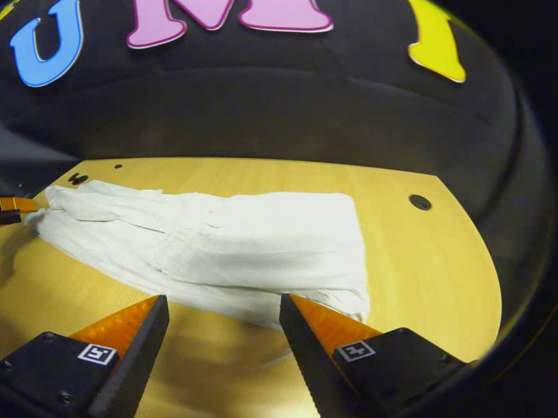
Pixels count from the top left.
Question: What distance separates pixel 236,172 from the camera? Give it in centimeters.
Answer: Approximately 49.6 centimeters

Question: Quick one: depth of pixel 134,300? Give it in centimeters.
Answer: Approximately 21.7 centimeters

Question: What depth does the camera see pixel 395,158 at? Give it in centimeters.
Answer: Approximately 52.0 centimeters

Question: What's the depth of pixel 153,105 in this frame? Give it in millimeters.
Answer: Approximately 389 millimeters

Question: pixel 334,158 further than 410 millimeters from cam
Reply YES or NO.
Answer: YES

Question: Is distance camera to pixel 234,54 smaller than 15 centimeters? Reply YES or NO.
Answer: NO

